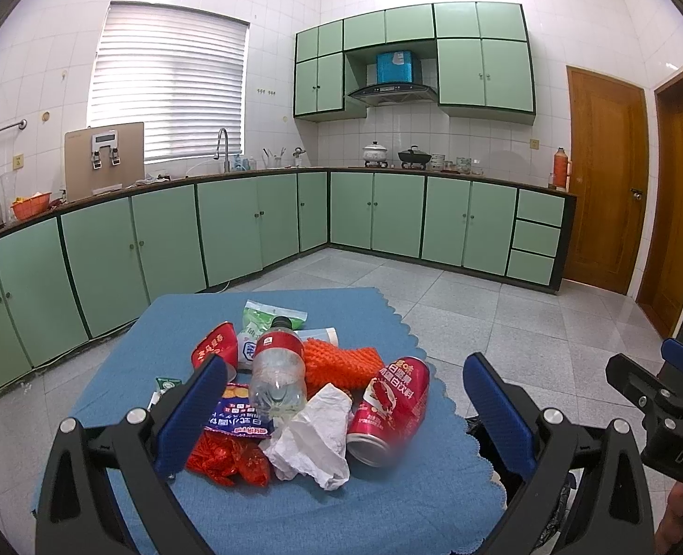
The crumpled white tissue near (314, 439) is how far from the orange knitted scrubber near (340, 362)? Round it. Just about 11 cm.
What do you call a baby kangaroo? A joey.
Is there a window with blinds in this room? Yes, there is.
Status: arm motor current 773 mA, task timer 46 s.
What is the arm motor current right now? The arm motor current is 773 mA.
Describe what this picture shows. A kitchen with green cabinets is seen behind a cloth-covered table holding a pile of litter, with robot grippers in the foreground.
Pick the nearer of the orange knitted scrubber near (340, 362) and the blue-and-orange snack wrapper near (237, 415). The blue-and-orange snack wrapper is closest.
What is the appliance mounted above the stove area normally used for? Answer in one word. Ventilation
The point at (126, 262) to the point at (496, 240), how far? Round it. About 244 cm, straight-line.
Say how far the point at (226, 347) is from the blue-and-orange snack wrapper near (237, 415). Round it. My estimate is 14 cm.
